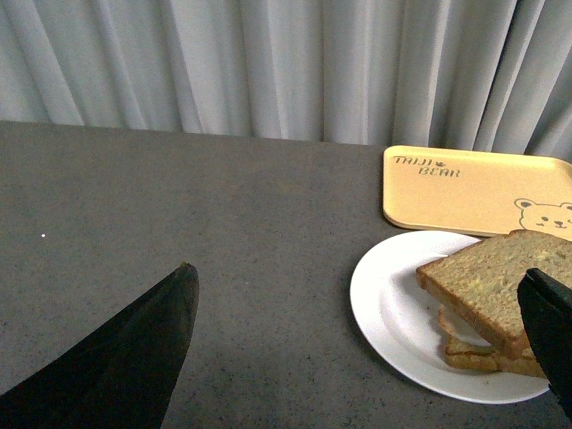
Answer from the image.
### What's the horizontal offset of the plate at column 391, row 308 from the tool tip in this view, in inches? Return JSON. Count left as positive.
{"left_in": -2.5}

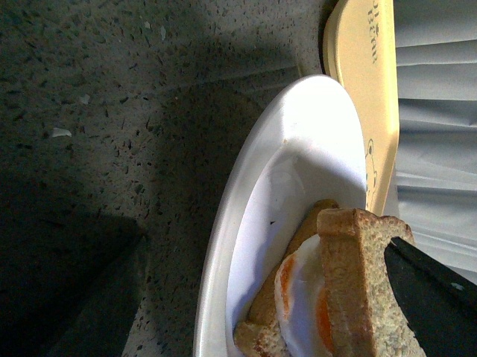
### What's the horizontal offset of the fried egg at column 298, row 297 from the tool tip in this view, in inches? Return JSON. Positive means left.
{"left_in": -0.9}

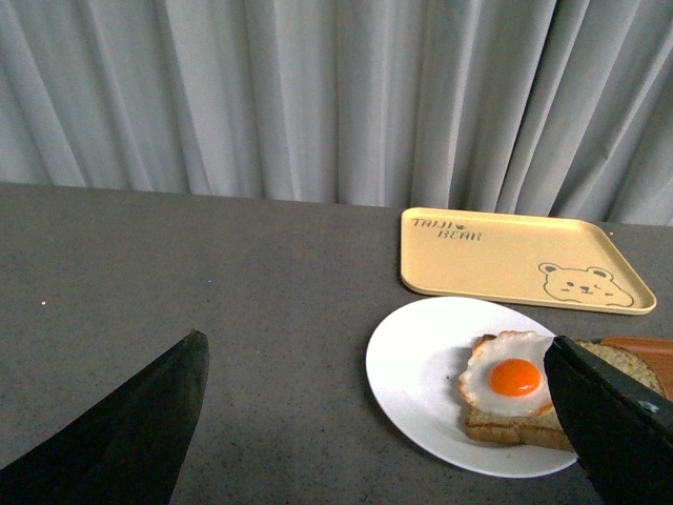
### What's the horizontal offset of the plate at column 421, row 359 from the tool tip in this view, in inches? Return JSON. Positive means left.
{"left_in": -3.0}

